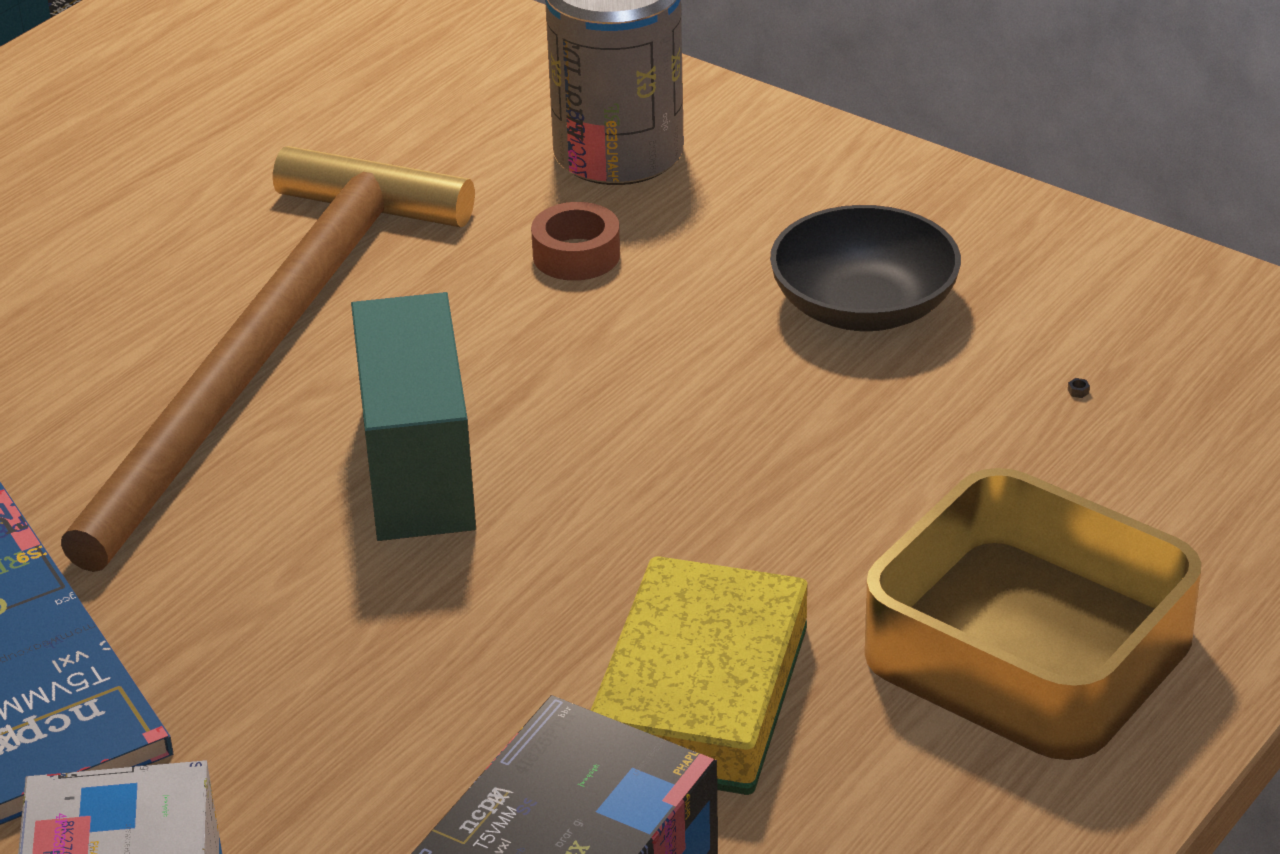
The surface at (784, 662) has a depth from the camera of 1.2m.
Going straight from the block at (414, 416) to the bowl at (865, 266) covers 0.3m.
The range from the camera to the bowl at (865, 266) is 1.5m.
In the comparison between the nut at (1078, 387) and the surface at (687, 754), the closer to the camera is the surface at (687, 754).
